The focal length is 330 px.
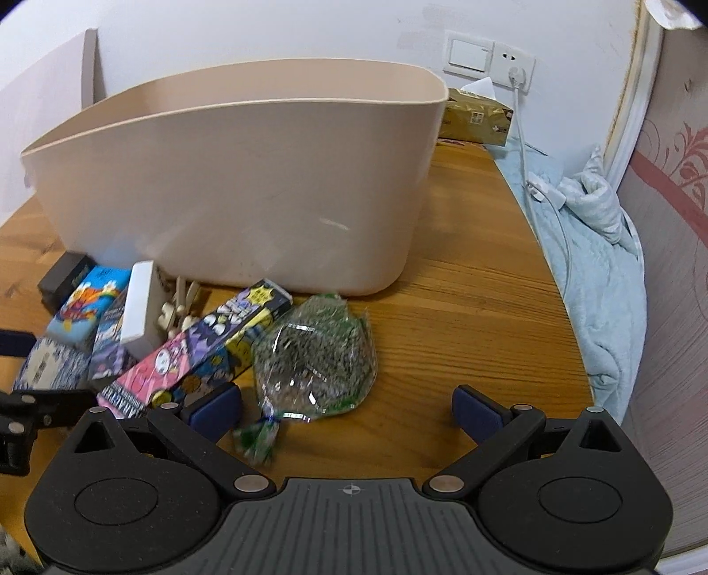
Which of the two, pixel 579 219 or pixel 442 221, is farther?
pixel 579 219

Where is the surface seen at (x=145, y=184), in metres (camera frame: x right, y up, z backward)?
(-0.101, 0.063, -0.130)

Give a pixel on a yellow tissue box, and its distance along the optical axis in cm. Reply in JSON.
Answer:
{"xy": [476, 117], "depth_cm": 38.9}

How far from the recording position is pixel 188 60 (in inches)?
18.80

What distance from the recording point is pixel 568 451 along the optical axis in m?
0.060

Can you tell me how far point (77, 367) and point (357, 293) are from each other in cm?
16.8

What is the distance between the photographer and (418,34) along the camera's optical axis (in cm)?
42.7

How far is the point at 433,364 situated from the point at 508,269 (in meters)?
0.112

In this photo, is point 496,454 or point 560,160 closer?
point 496,454

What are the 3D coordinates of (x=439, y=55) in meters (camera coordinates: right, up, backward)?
(0.159, 0.467, -0.453)

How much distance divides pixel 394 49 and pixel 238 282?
21.74 inches

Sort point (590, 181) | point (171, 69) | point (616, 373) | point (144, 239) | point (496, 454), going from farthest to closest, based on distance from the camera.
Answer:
point (171, 69)
point (590, 181)
point (616, 373)
point (144, 239)
point (496, 454)

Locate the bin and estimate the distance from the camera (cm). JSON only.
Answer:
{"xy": [230, 190], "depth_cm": 13.4}

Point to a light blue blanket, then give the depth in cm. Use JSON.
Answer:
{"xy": [589, 274], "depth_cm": 34.9}

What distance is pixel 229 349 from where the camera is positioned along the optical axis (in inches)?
5.92

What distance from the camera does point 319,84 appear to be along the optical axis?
252mm

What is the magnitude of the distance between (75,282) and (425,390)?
0.241 m

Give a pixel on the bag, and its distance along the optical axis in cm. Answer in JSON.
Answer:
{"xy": [314, 358], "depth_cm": 14.2}

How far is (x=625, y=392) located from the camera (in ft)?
1.011

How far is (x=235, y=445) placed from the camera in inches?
5.35

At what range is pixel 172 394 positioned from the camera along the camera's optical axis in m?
0.132
